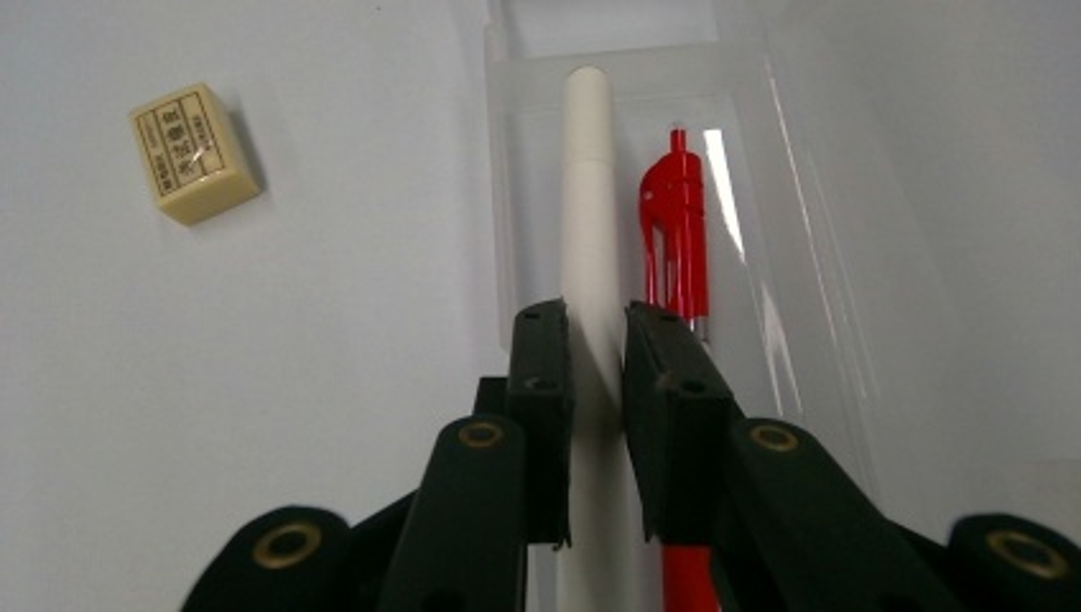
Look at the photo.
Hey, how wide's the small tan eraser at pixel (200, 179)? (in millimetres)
~24 mm
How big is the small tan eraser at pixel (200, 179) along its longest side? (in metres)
~0.034 m
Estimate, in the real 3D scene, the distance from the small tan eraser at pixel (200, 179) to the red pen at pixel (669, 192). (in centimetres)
~12.1 cm
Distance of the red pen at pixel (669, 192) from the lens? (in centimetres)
~13.9 cm
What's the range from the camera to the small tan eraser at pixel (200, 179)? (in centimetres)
~14.3 cm
